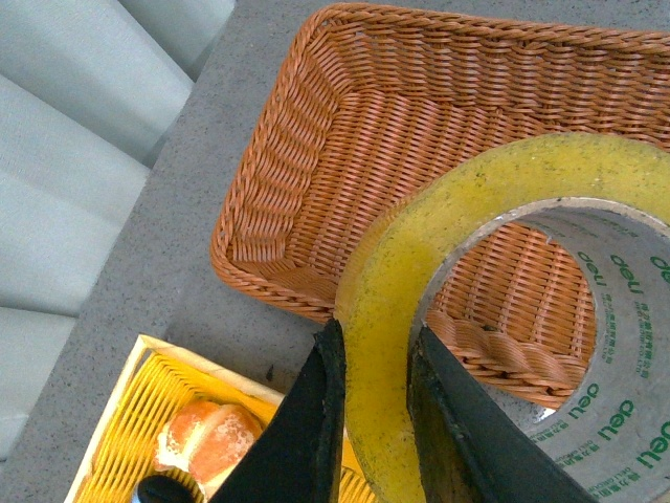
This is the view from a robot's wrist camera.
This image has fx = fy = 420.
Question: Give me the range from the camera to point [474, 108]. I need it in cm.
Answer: 34

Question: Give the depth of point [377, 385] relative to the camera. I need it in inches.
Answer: 4

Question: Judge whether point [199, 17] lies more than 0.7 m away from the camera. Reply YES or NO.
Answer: NO.

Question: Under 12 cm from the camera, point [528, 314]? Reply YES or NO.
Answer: NO.

